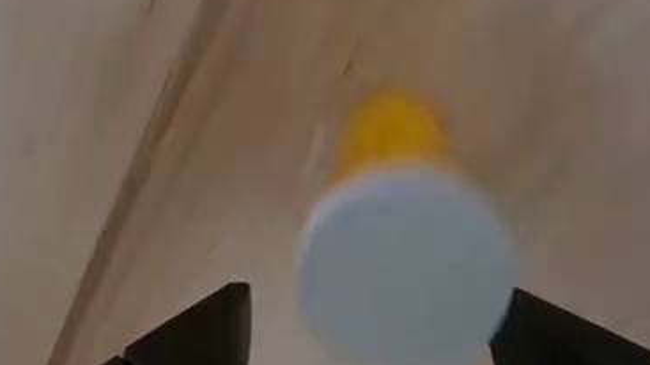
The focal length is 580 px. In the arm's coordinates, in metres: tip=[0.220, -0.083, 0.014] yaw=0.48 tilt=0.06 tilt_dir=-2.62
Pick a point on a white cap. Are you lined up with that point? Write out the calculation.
White cap: at (404, 263)
Spot straight below the gripper: (374, 240)
Gap right in the image ≈ 0.003 m
Gap up in the image ≈ 0.022 m, ignoring height (the point only appears below the landing spot because of the viewpoint)
Image right, in the arm's axes = (cos(yaw), sin(yaw)) = (cos(0.48), sin(0.48)) = (0.887, 0.462)
Image up, in the arm's axes = (-sin(yaw), cos(yaw)) = (-0.462, 0.887)
Move = gap right * image right + gap up * image up = 0.003 * (0.887, 0.462) + 0.022 * (-0.462, 0.887) = (-0.008, 0.021) m
Goal = tip + move = (0.220, -0.083) + (-0.008, 0.021) = (0.212, -0.062) m
Length of the move = sqrt((-0.008)^2 + 0.021^2) = 0.022 m
Lined up (within 0.02 m)? 0.022 >= 0.02, so no
